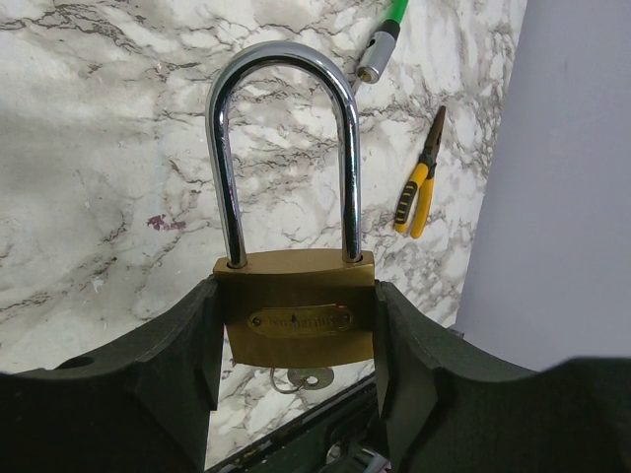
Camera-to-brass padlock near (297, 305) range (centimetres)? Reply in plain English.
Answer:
Maybe 13.6cm.
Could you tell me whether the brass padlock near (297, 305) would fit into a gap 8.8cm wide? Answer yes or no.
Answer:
yes
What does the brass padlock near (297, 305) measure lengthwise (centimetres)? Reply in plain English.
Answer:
It's about 11.2cm long.
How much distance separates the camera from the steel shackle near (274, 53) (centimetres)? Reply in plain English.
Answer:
10.4cm from the camera.
